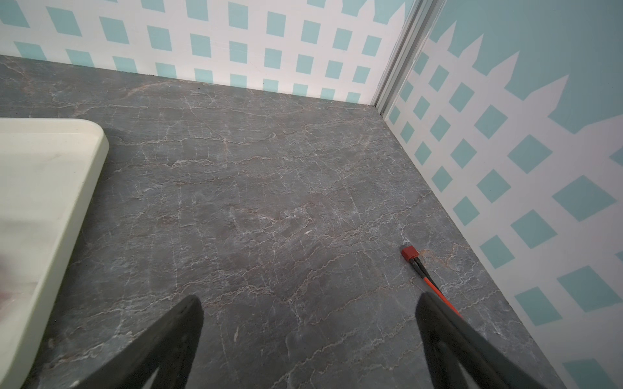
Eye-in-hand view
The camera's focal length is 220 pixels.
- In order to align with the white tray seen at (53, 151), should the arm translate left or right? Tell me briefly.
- Left, as far as I can tell.
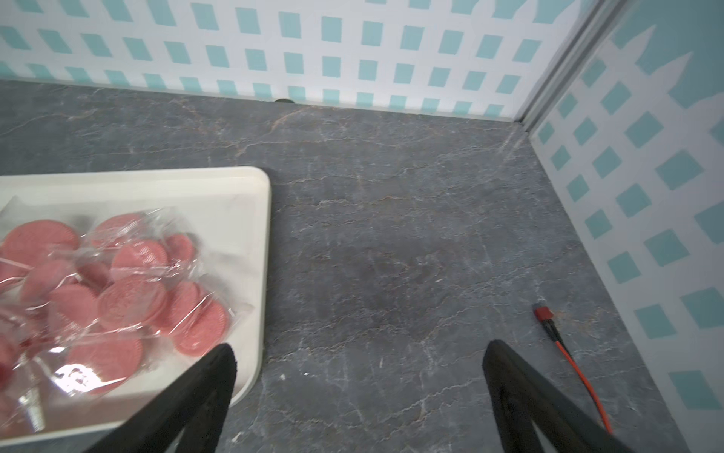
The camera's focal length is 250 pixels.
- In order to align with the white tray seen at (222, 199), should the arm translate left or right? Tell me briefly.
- Left, as far as I can tell.
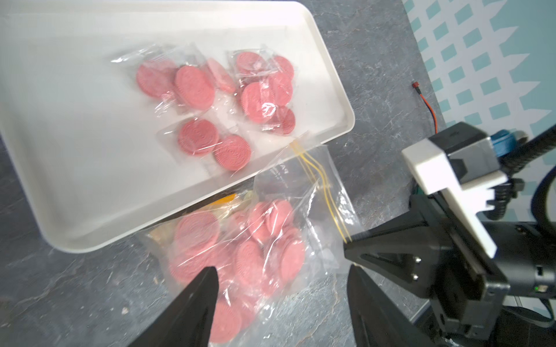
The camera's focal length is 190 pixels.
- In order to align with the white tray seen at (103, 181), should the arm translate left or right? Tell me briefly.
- Left, as far as I can tell.
